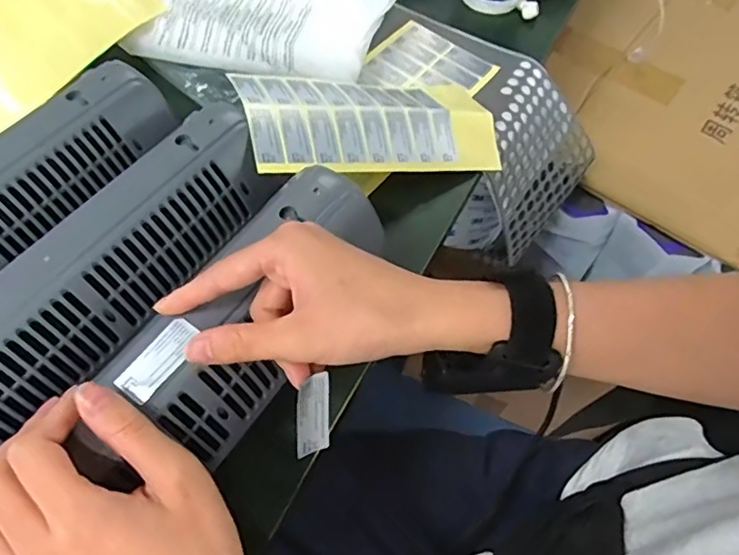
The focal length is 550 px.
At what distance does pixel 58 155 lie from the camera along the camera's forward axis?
0.356 metres

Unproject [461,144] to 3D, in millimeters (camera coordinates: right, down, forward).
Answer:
(75, -108, 444)

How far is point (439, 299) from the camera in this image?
0.255 meters

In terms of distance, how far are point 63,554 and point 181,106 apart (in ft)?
1.218

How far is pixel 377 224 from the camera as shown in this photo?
35.4 centimetres

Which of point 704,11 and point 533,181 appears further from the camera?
point 704,11

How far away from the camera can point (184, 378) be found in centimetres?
27.7

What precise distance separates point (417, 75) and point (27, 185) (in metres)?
0.327

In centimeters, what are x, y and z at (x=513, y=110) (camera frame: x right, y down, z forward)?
(12.7, -14.7, 48.3)

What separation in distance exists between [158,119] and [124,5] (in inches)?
6.33

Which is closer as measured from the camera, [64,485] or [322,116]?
[64,485]

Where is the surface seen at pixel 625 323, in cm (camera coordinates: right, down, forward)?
(12.2, 2.2, 26.0)

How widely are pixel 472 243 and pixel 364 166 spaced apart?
194 mm

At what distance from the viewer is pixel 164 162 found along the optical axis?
1.123ft

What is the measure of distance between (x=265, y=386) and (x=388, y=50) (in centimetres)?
35.0

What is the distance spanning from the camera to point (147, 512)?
0.757 feet

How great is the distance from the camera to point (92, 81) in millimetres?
371

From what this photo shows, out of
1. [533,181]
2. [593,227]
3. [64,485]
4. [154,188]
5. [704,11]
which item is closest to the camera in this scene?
[64,485]

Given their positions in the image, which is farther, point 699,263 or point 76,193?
point 699,263

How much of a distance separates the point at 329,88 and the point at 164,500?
30.9cm

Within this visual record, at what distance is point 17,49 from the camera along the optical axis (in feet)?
1.416

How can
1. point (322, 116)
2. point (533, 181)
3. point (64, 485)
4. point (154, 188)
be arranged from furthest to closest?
point (533, 181) → point (322, 116) → point (154, 188) → point (64, 485)

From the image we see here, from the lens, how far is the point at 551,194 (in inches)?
20.66
